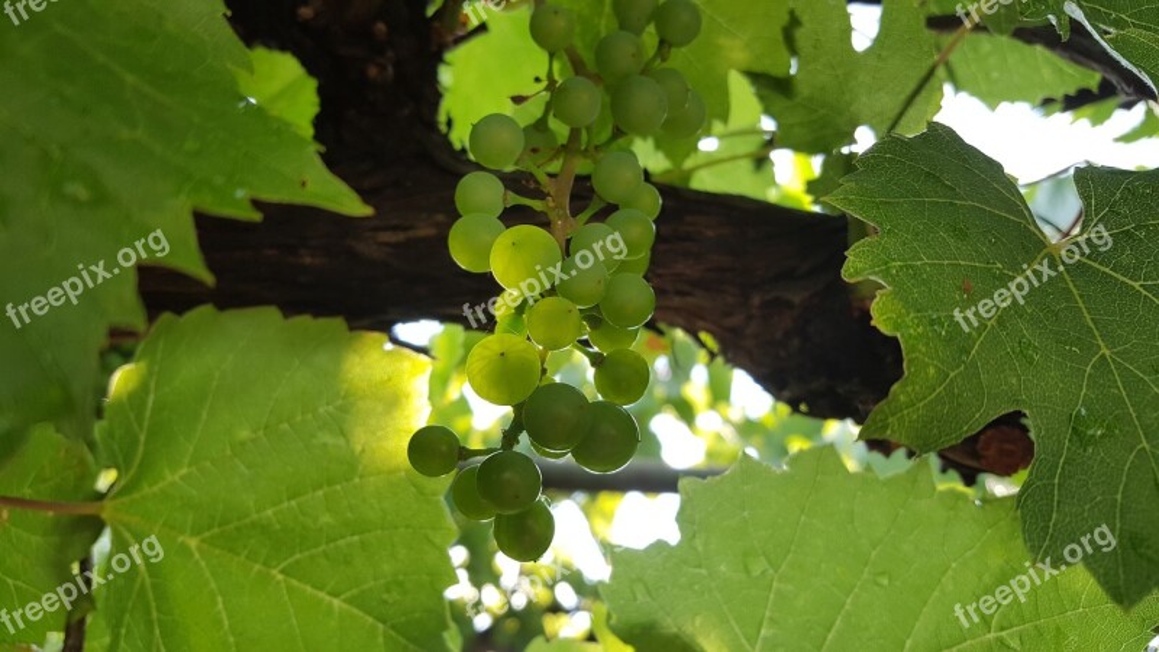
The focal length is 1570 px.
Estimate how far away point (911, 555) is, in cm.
27.8
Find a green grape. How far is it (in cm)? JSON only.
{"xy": [503, 368], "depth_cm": 23.5}
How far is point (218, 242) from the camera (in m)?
0.293
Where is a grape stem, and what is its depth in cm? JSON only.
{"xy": [564, 191], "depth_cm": 25.3}
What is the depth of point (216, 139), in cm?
24.2
